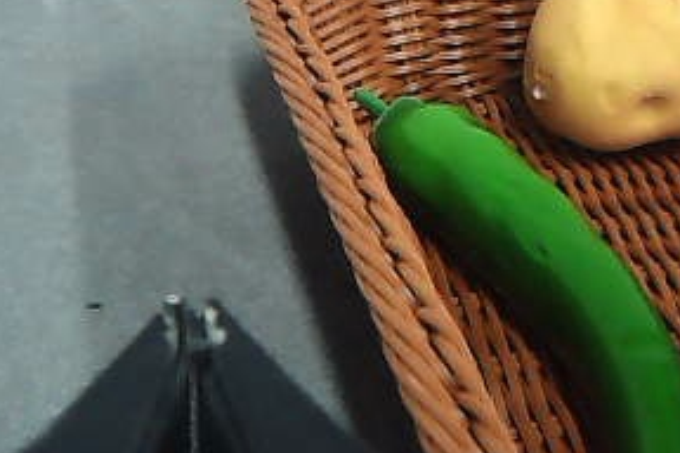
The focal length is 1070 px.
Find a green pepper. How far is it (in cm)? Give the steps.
Position in the image: (497, 213)
Opposite edges: (518, 320), (617, 255)
Apparent size = sqrt((617 - 518)**2 + (320 - 255)**2) = 118 px
Real size ~ 2.9 cm
Depth = focal length * real size / apparent size = 1070 * 2.9 / 118 = 26.3 cm
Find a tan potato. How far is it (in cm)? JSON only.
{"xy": [671, 29], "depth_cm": 29.9}
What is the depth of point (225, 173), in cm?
35.6
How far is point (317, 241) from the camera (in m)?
0.325
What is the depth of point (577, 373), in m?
0.246
